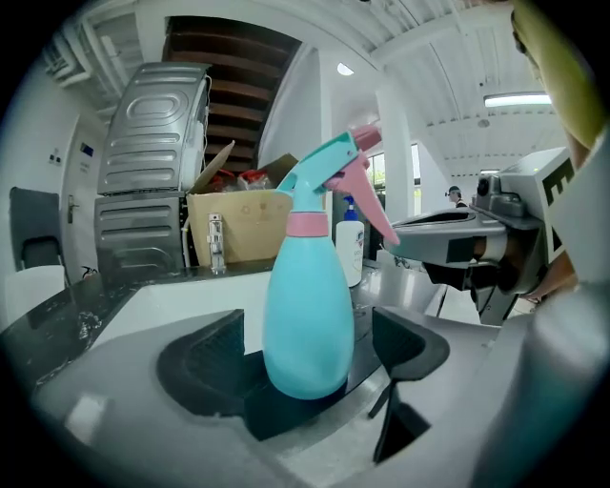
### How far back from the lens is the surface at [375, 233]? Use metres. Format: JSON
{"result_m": 1.45}

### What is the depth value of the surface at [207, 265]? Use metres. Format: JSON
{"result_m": 0.44}

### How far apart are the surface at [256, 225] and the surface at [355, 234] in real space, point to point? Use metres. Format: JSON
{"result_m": 0.35}

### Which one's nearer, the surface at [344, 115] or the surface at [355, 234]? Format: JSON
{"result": "surface at [355, 234]"}

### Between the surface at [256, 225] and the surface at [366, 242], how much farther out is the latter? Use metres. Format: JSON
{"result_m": 0.87}

